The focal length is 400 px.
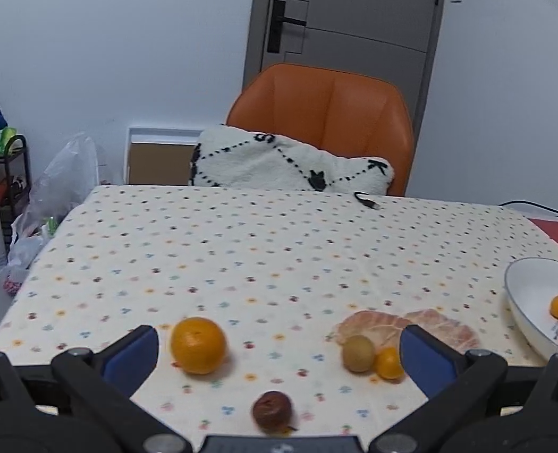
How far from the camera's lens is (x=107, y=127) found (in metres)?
1.589

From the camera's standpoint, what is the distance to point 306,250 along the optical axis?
1.380ft

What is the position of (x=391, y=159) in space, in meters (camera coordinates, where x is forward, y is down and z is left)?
(0.906, -0.161, -0.268)

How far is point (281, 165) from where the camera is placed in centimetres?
88.7

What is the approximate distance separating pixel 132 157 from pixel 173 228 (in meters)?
1.279

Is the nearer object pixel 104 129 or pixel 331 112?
pixel 331 112

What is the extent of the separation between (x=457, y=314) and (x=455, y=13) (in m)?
1.659

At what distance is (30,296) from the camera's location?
0.935 feet

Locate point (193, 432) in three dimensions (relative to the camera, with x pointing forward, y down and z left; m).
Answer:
(0.207, 0.121, 0.051)

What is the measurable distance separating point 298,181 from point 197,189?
0.394m

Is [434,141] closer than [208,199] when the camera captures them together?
No

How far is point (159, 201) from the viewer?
0.486 meters

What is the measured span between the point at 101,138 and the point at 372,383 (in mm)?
1667

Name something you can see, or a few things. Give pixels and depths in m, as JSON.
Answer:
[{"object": "spotted tablecloth", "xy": [285, 253], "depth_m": 0.409}]

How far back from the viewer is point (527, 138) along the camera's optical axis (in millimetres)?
1122

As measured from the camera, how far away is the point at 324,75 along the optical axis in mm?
1003

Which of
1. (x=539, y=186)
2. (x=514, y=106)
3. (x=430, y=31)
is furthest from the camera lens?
(x=430, y=31)

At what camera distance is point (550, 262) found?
383mm
